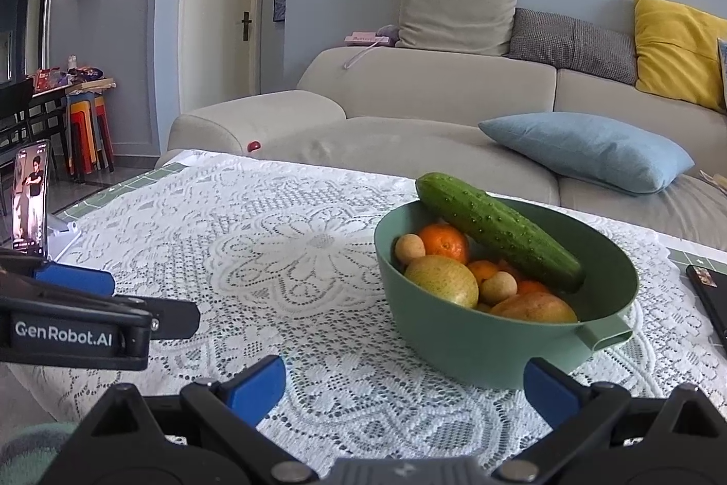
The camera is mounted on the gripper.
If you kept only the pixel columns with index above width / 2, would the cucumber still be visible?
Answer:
yes
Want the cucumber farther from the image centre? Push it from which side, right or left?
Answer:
left
